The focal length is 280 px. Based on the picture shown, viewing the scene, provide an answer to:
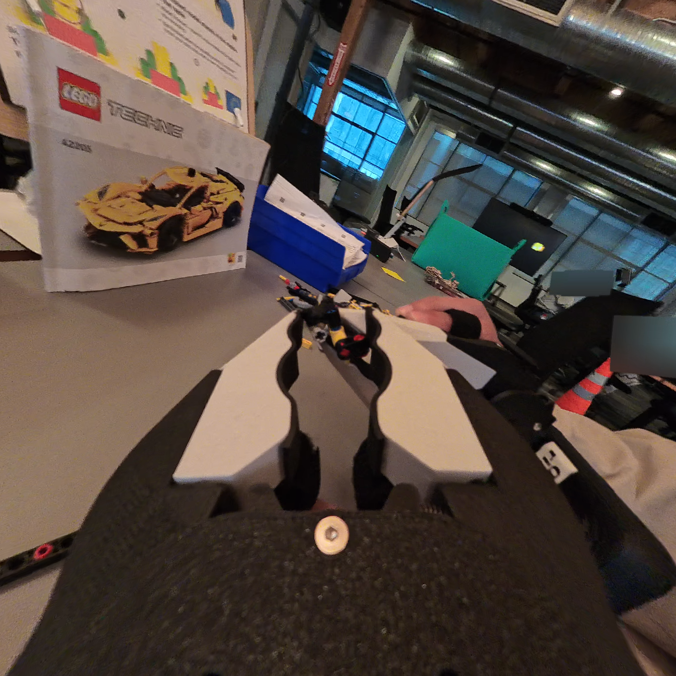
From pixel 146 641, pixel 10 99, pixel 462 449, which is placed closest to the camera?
pixel 146 641

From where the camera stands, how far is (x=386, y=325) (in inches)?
4.64

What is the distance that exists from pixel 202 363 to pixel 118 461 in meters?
0.112

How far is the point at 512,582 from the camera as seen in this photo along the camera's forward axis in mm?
44

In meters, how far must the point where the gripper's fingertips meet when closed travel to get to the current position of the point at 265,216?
0.461

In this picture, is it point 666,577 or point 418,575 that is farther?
point 666,577

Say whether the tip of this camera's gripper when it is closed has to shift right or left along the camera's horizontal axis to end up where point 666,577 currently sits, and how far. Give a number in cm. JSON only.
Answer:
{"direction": "right", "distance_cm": 12.7}

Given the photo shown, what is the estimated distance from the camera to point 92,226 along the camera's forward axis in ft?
0.860

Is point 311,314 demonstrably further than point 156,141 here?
No

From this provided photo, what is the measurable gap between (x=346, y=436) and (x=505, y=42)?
551.6cm

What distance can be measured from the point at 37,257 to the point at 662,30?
4136 millimetres

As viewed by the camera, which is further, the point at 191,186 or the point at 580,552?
the point at 191,186

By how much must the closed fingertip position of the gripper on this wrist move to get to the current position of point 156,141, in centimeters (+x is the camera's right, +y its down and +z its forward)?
(-17.6, -17.6, 12.2)

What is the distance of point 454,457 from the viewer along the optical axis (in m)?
0.067

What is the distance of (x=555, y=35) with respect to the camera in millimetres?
2470

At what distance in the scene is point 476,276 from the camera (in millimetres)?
1337

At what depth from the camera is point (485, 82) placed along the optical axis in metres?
4.125

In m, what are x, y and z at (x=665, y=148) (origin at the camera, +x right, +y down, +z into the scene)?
(4.032, -2.329, 3.491)

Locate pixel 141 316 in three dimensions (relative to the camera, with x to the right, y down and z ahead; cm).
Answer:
(-20.2, -2.2, 29.1)

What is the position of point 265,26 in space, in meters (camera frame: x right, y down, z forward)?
(-0.970, -4.196, 3.822)

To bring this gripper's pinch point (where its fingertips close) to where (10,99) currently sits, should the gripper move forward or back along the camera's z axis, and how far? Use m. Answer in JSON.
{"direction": "forward", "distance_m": 0.060}

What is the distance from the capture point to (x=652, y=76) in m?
2.391

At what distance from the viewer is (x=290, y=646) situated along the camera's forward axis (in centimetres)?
3.8

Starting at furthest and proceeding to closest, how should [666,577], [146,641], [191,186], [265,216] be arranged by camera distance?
[265,216]
[191,186]
[666,577]
[146,641]

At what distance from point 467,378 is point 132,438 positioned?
225 mm

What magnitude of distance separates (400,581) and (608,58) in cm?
412.7

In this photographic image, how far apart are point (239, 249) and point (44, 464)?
0.375m
